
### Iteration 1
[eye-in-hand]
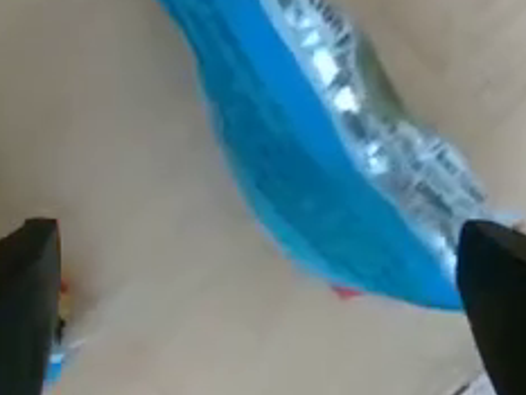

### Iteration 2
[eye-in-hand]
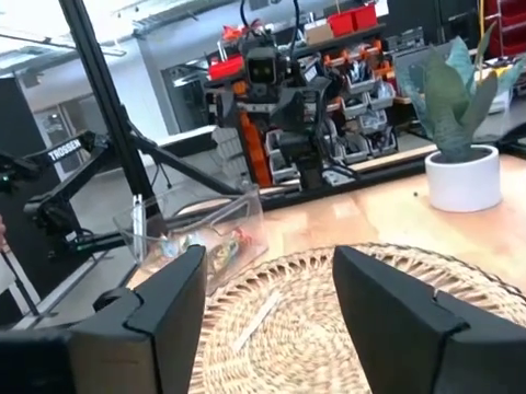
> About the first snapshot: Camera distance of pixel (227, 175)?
13.4 centimetres
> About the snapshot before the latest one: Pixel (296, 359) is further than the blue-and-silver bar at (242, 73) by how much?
6.0 centimetres
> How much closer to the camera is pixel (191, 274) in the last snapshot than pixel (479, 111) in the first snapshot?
5.6 centimetres
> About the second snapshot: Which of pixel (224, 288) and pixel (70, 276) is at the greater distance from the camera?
pixel (70, 276)
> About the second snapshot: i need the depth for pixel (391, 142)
225.6 centimetres
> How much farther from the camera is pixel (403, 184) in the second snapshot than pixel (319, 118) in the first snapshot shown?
58.6 centimetres
